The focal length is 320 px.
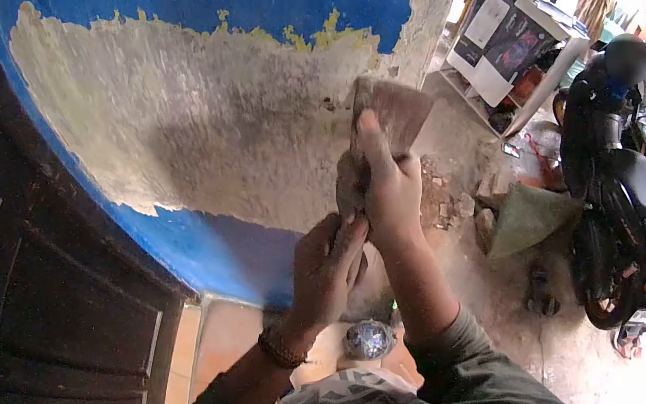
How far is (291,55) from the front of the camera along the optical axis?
26.3 centimetres

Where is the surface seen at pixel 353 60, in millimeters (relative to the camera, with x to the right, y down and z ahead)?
(23, -121, 257)

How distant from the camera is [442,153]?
5.595ft

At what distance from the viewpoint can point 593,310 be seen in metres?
1.252

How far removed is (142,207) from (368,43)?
0.587 meters

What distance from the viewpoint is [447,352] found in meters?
0.303

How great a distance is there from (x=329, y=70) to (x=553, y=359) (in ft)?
5.717

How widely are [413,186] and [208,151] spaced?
0.909ft

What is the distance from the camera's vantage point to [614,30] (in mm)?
1623

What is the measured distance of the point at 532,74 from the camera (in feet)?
4.598

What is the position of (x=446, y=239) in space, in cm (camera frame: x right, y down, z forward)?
(60.0, 18.3, 148.8)

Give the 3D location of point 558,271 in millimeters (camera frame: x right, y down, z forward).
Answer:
(1235, 382, 1352)

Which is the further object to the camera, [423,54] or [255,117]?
[255,117]

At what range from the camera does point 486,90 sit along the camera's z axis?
5.772 feet

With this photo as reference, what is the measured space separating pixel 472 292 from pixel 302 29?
1449mm

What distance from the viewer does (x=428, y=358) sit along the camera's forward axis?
31.9 cm

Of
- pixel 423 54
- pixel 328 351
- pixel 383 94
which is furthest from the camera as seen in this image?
pixel 328 351

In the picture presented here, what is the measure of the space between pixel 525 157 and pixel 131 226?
2077 mm

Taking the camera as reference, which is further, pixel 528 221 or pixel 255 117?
pixel 528 221

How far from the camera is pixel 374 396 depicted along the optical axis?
327 mm

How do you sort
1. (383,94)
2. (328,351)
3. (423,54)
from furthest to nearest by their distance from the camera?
(328,351) → (383,94) → (423,54)

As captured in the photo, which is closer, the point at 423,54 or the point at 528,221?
the point at 423,54

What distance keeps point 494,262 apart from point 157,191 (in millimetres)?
1462
